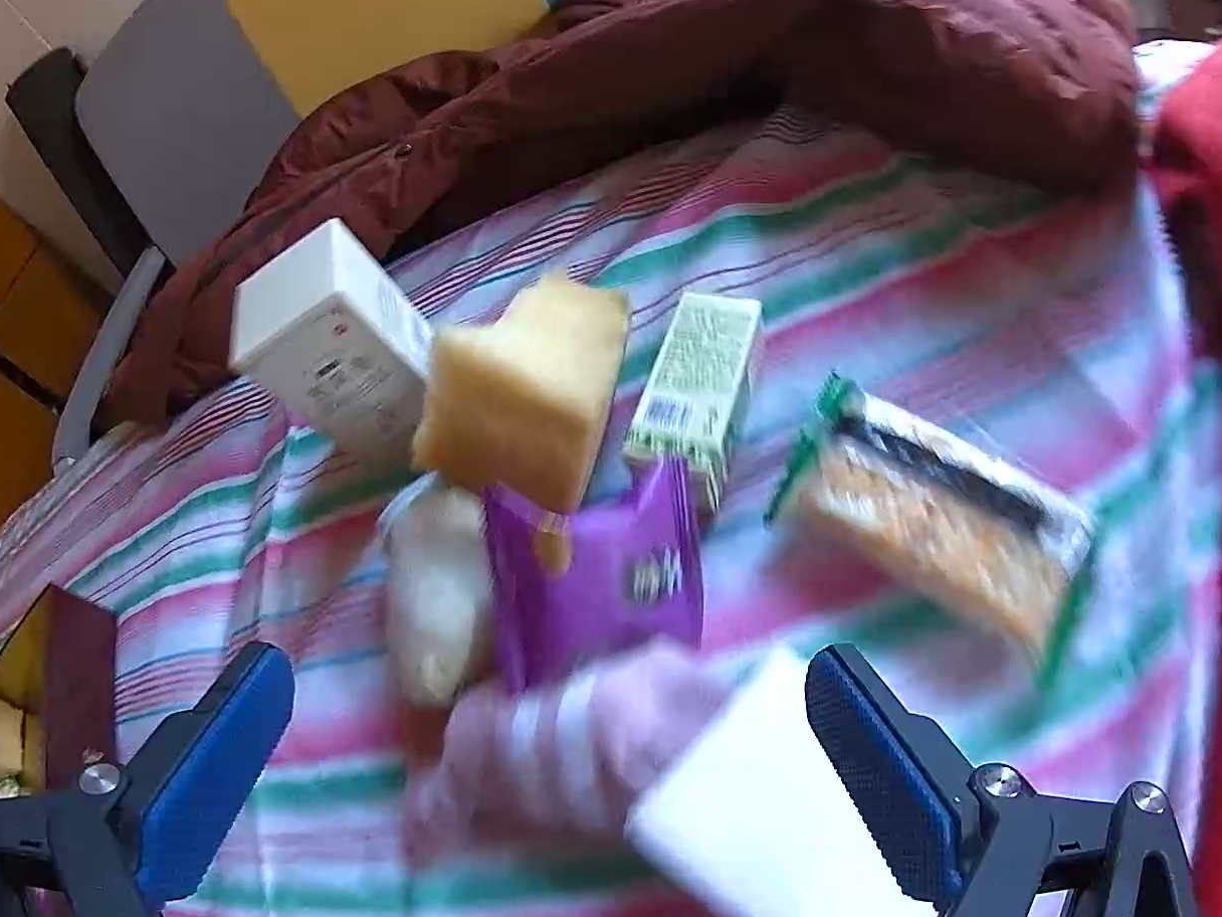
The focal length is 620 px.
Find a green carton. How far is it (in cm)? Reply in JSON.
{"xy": [697, 379], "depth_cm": 19.6}
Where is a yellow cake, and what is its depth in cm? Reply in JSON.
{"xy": [522, 394], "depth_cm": 17.5}
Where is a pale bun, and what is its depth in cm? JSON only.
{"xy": [436, 595], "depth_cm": 18.1}
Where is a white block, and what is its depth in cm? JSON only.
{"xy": [783, 827], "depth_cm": 11.7}
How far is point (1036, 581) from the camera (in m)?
0.128
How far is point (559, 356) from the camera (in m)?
0.180
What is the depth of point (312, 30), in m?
0.637
